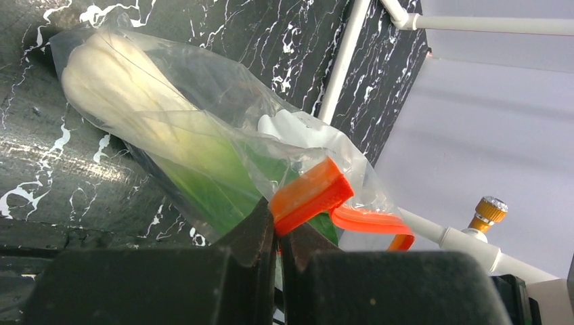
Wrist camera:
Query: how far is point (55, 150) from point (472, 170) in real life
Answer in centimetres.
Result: Roughly 87.6 cm.
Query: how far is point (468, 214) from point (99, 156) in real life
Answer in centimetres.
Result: Roughly 81.3 cm.
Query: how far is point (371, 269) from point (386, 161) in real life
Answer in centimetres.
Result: Roughly 91.9 cm.
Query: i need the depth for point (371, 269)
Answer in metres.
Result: 0.032 m.
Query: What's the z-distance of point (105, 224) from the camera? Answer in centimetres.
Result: Somewhere near 31.1 cm.
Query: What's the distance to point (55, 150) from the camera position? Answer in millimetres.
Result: Approximately 255 mm.
